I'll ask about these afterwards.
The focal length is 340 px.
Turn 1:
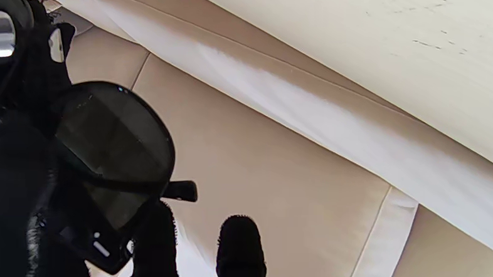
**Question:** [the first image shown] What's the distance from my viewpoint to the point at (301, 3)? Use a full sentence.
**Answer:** The point at (301, 3) appears at a camera distance of 39.8 centimeters.

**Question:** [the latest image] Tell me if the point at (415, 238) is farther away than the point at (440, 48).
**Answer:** Yes

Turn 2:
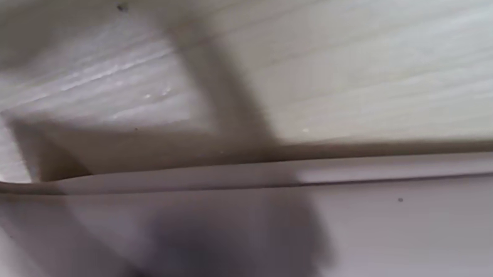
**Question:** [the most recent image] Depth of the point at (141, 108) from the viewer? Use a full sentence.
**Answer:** From the lens, the point at (141, 108) is about 8.8 centimeters away.

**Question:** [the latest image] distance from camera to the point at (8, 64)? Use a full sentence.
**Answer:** The camera sees the point at (8, 64) at a depth of 8.1 centimeters.

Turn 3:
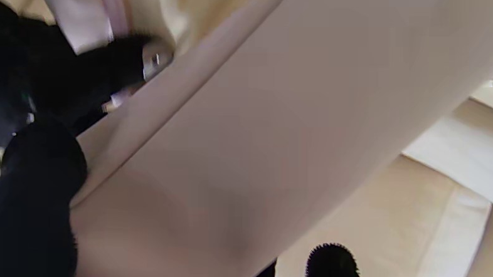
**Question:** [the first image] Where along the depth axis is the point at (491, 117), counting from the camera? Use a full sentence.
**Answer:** Relative to the camera, the point at (491, 117) sits at a depth of 35.5 centimeters.

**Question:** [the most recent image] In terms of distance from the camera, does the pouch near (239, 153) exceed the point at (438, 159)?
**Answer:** No

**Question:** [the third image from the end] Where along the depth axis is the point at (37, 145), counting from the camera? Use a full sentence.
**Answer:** The estimated depth of the point at (37, 145) from the camera is 7.5 centimeters.

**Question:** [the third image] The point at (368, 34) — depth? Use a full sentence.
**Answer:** The estimated depth of the point at (368, 34) from the camera is 12.5 centimeters.

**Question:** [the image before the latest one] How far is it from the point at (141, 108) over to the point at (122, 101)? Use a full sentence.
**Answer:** The distance from the point at (141, 108) to the point at (122, 101) is 0.5 centimeters.

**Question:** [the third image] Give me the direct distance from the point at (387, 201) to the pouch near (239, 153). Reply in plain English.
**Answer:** Straight-line distance, the point at (387, 201) to the pouch near (239, 153): 34.4 centimeters.

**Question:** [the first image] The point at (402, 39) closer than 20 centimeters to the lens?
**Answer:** No

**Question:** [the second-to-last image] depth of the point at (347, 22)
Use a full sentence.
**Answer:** The estimated depth of the point at (347, 22) from the camera is 7.1 centimeters.

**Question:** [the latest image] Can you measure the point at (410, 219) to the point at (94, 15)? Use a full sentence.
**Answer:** The distance from the point at (410, 219) to the point at (94, 15) is 37.1 centimeters.

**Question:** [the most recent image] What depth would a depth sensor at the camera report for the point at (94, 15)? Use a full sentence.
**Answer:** The depth at the point at (94, 15) is 15.4 centimeters.

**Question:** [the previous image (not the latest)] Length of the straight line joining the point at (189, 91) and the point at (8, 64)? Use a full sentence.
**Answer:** The real-world distance between the point at (189, 91) and the point at (8, 64) is approximately 4.9 centimeters.

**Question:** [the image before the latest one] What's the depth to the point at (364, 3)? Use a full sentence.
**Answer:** The picture puts the point at (364, 3) at a depth of 6.8 centimeters.

